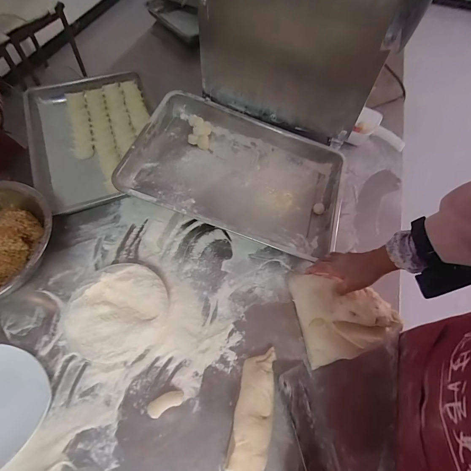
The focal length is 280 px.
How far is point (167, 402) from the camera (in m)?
0.469
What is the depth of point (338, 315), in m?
0.482
